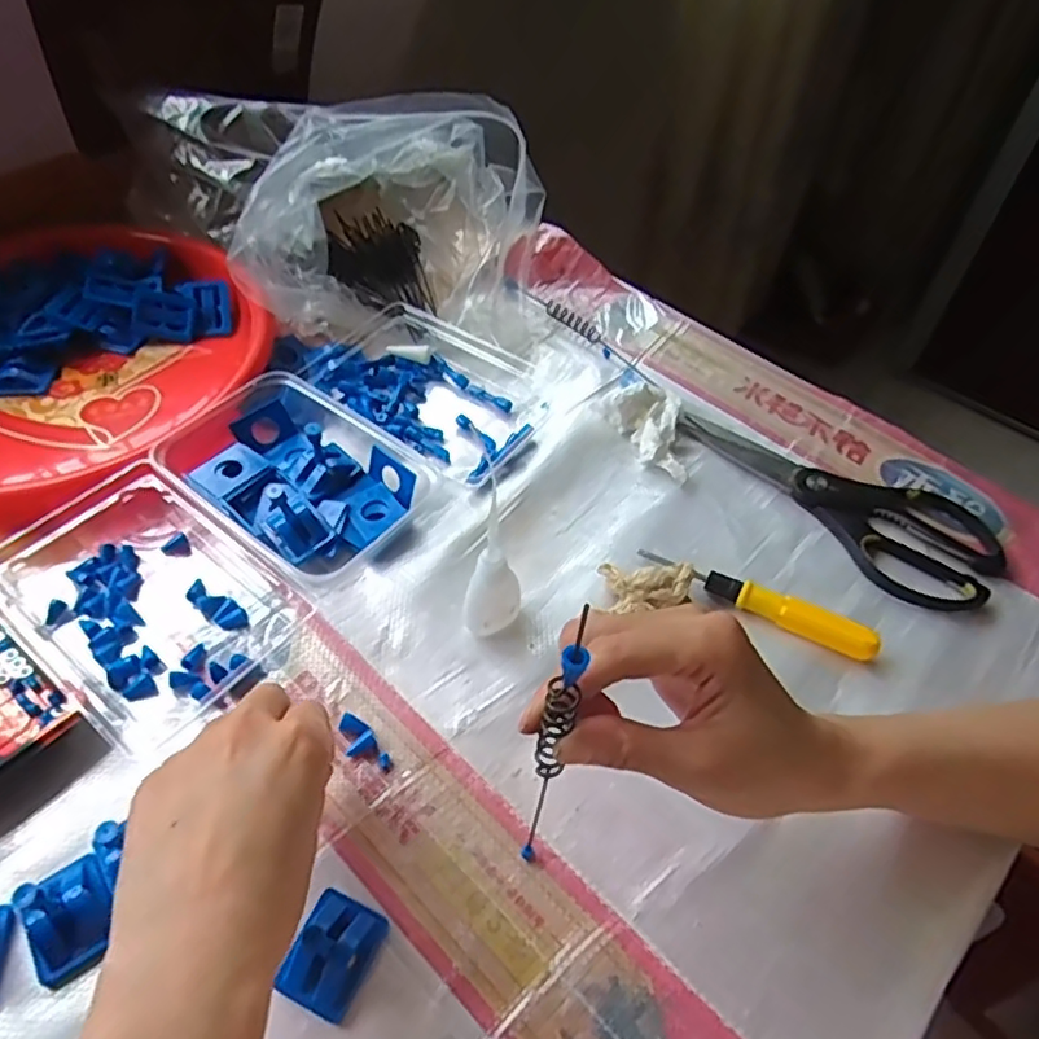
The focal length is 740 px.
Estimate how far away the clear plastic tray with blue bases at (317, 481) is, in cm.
48.1
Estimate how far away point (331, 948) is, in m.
0.312
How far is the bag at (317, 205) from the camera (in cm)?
60.3
